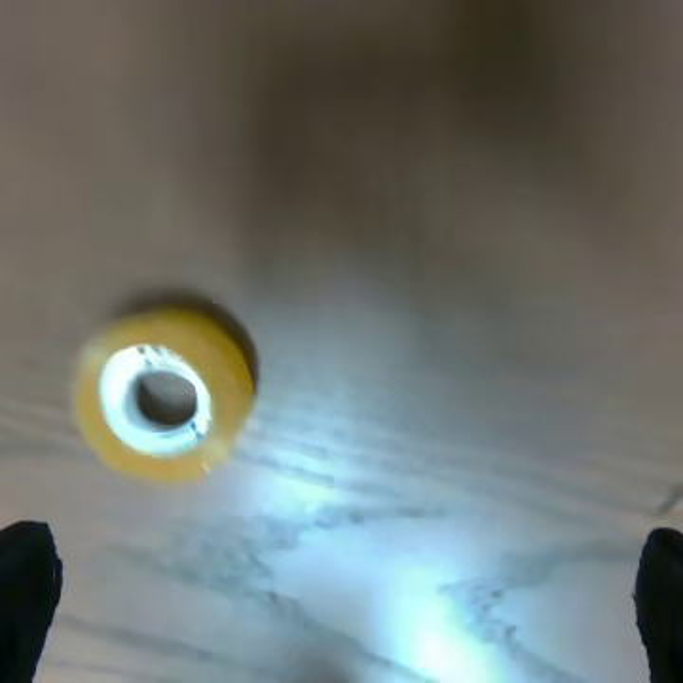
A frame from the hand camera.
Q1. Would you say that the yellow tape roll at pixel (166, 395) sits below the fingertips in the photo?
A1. no

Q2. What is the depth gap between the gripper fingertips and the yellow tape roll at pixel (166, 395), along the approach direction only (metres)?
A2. 0.115

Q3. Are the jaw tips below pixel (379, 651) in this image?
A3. no

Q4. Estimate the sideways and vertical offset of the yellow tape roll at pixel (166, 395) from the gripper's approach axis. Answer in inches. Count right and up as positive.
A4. -2.4, -1.6

